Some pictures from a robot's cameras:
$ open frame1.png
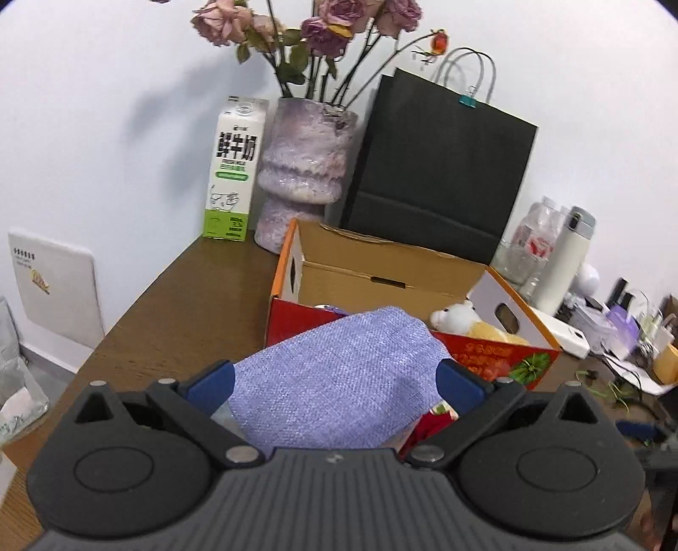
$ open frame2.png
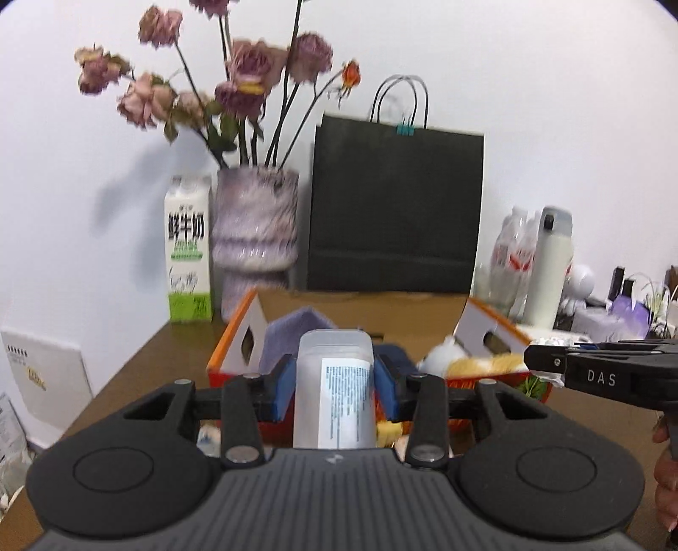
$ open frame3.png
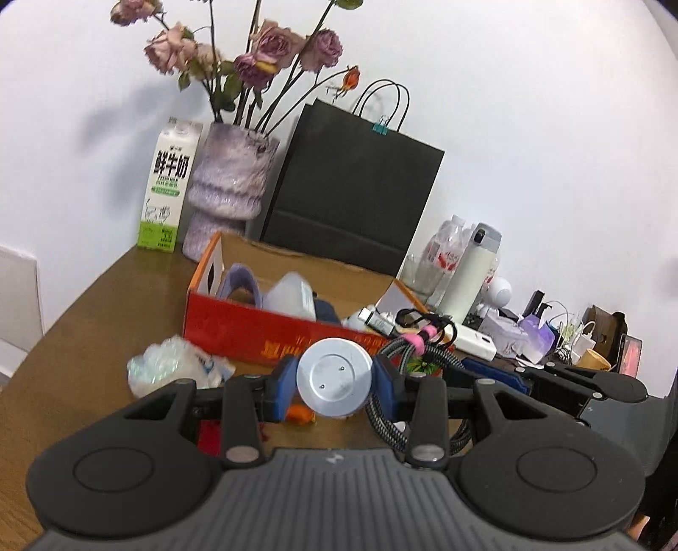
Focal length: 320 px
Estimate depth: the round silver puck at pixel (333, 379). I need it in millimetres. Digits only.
134
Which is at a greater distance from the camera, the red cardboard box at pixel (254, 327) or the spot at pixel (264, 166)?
spot at pixel (264, 166)
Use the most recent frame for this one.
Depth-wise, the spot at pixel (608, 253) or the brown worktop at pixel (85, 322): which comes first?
brown worktop at pixel (85, 322)
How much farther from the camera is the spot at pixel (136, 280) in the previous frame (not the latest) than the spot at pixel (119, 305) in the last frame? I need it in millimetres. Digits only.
231
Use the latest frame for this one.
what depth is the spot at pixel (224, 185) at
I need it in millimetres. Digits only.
460
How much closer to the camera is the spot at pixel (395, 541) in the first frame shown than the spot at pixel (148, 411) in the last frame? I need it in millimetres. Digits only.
39
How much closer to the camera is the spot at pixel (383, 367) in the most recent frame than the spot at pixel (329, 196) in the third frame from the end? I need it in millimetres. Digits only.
333
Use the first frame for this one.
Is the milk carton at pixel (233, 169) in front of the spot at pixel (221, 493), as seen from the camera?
No
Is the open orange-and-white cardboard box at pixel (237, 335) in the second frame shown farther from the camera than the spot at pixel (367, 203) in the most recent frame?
No
